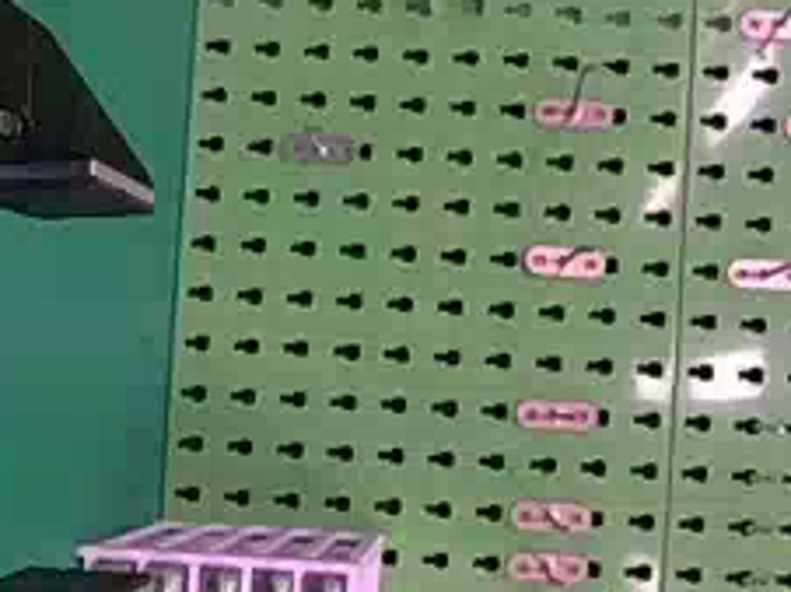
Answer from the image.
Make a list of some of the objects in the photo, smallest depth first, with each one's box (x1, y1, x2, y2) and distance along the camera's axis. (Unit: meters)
1. pink pegboard hook: [508, 553, 588, 588]; 0.744 m
2. pink pegboard hook: [511, 501, 598, 532]; 0.747 m
3. pink pegboard hook: [518, 399, 602, 431]; 0.750 m
4. pink pegboard hook: [536, 63, 620, 130]; 0.751 m
5. pink pegboard hook: [522, 245, 609, 280]; 0.752 m

